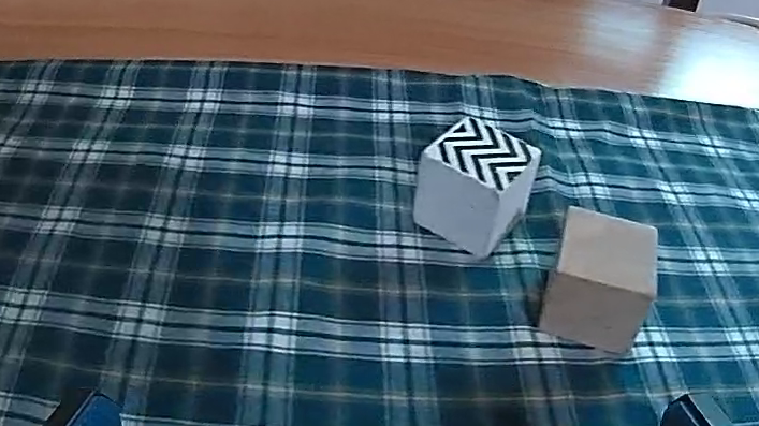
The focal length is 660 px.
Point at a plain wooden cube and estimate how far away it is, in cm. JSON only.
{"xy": [601, 278], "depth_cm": 17.8}
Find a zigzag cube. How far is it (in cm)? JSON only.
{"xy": [480, 184], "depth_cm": 20.3}
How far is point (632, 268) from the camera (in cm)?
18.2
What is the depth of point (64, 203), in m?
0.216
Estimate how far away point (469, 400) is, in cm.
17.8
